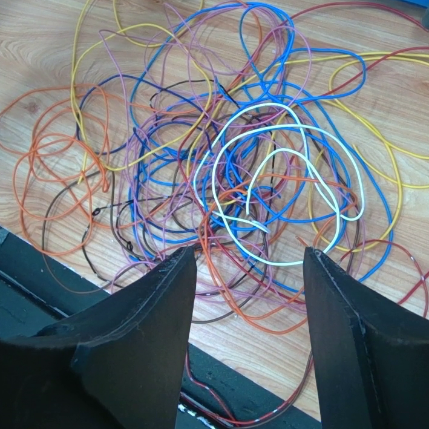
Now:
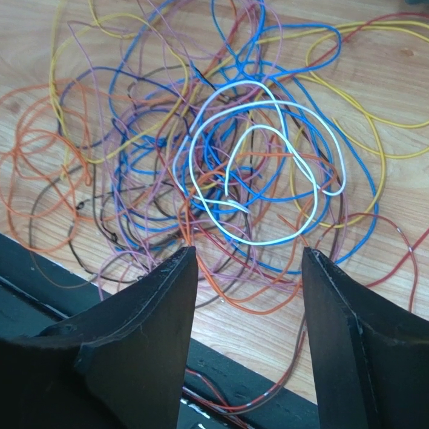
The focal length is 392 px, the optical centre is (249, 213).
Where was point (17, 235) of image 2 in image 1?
[30, 236]
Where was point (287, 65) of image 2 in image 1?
[310, 88]
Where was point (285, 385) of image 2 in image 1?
[294, 403]
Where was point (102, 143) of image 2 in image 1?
[121, 150]
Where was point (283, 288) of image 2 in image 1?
[298, 308]
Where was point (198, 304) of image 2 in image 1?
[209, 317]
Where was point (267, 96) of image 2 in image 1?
[291, 118]
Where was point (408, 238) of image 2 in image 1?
[420, 267]
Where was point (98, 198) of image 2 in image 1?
[115, 206]
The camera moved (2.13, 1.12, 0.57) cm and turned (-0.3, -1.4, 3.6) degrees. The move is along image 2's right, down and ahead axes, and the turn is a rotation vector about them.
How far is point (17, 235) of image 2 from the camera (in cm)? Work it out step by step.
In image 1: (30, 236)
Lens distortion: small
With the camera's turn undone = (30, 236) rotated by (0.3, 1.4, -3.6) degrees = (44, 247)
Shift in x = 44 - 17 = 27 px
Pixels from centre = 44 - 249 = -205 px
Depth = (focal length * move right - pixels from centre * move ahead) / shift = (392 * 2.13 - (-205) * 0.57) / 27 = (834.96 - (-116.85)) / 27 = 951.81 / 27 = 35.3 cm
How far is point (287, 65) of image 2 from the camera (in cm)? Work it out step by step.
In image 1: (310, 88)
Lens distortion: small
With the camera's turn undone = (310, 88) rotated by (0.3, 1.4, -3.6) degrees = (312, 81)
Shift in x = 312 - 287 = 25 px
Pixels from centre = 312 - 249 = 63 px
Depth = (focal length * move right - pixels from centre * move ahead) / shift = (392 * 2.13 - 63 * 0.57) / 25 = (834.96 - 35.91) / 25 = 799.05 / 25 = 32.0 cm
